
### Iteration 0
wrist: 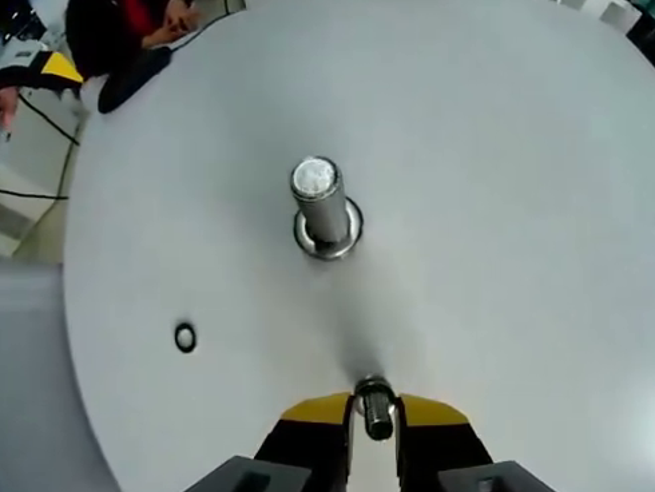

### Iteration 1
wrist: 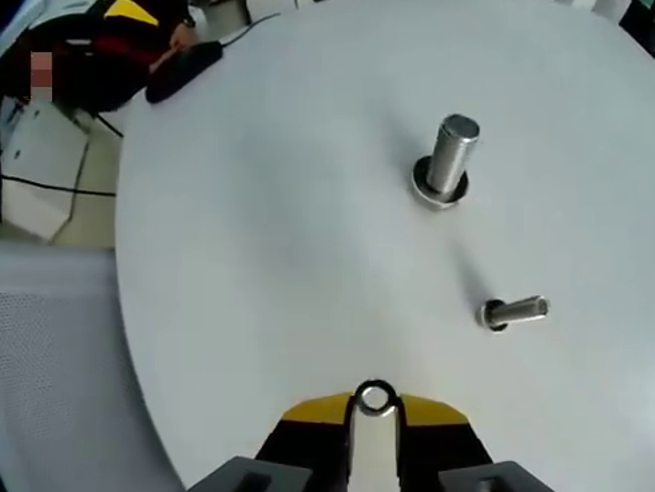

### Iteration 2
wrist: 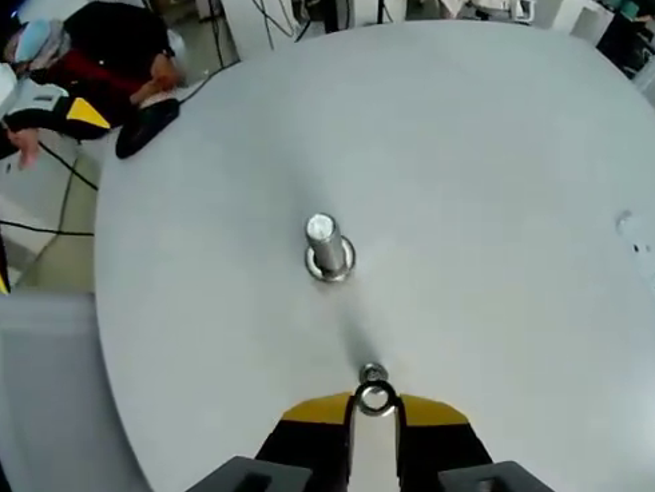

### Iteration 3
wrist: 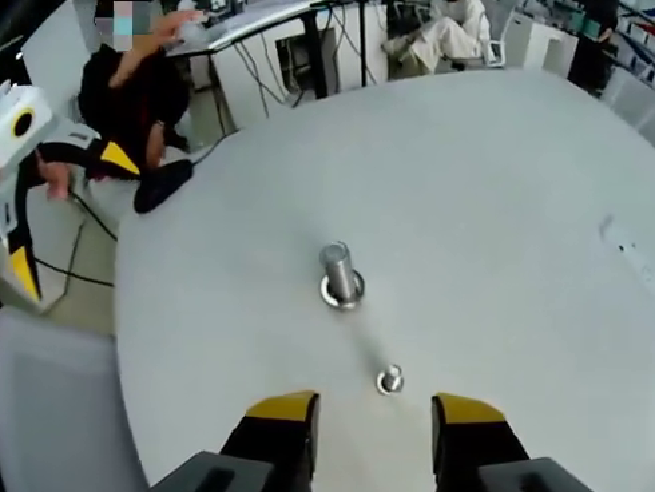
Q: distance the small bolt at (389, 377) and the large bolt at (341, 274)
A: 8.5 cm.
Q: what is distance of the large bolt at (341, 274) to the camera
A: 19.4 cm.
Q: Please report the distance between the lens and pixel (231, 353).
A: 22.6 cm.
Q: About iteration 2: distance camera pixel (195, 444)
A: 17.8 cm.
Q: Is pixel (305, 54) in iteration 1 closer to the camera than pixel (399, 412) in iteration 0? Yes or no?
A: No.
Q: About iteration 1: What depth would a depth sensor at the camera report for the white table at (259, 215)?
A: 19.7 cm.
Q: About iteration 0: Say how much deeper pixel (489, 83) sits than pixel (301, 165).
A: 9.0 cm.
